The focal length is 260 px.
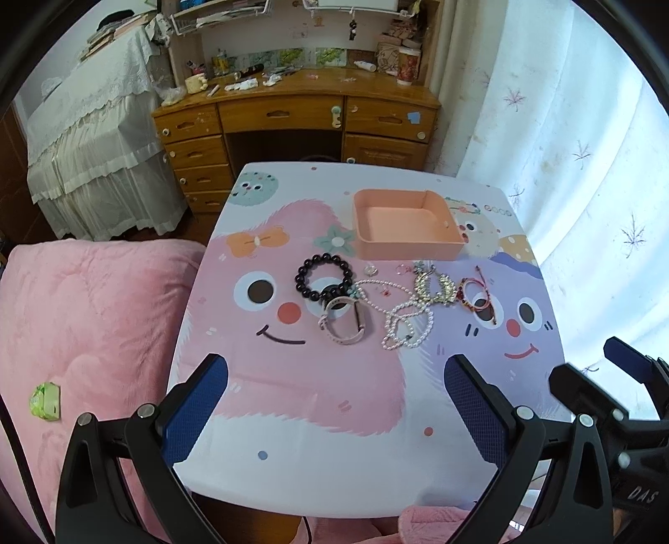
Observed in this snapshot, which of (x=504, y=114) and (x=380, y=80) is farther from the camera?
(x=380, y=80)

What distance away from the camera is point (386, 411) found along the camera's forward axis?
0.29 metres

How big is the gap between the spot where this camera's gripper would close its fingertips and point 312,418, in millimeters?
209

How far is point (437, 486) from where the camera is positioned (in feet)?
0.78

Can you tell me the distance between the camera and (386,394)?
306 millimetres

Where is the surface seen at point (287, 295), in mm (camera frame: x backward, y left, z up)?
(-378, 67, -17)

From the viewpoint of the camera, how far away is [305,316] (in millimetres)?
361

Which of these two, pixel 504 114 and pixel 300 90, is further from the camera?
pixel 300 90

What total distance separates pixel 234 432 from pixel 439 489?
0.918 ft

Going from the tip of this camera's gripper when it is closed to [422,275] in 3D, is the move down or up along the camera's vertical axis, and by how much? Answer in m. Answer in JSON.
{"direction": "up", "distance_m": 0.049}

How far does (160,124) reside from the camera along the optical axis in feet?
2.50

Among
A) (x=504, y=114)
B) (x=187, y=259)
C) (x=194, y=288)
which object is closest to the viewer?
(x=194, y=288)

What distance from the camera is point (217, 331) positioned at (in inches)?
13.55

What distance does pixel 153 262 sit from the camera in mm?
552

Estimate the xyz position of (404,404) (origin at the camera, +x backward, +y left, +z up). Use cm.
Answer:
(-30.0, -9.3, -15.5)

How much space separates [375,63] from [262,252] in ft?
3.88

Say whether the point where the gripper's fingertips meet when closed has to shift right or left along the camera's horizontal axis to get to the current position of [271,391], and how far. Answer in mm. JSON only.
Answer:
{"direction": "left", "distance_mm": 79}

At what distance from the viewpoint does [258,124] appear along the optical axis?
83.3 cm

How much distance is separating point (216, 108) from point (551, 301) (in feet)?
3.93

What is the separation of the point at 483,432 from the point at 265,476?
0.29 metres

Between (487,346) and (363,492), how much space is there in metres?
0.27

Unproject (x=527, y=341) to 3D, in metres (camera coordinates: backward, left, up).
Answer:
(-0.340, -0.329, -0.098)

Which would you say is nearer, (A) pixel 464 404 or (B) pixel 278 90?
(A) pixel 464 404

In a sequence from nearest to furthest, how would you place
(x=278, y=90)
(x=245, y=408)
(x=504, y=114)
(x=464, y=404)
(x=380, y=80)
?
1. (x=464, y=404)
2. (x=245, y=408)
3. (x=504, y=114)
4. (x=278, y=90)
5. (x=380, y=80)

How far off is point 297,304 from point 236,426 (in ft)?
0.64

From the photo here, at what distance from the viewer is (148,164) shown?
906 millimetres

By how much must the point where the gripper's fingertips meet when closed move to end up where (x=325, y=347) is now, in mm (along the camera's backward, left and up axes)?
(-208, 10, -50)
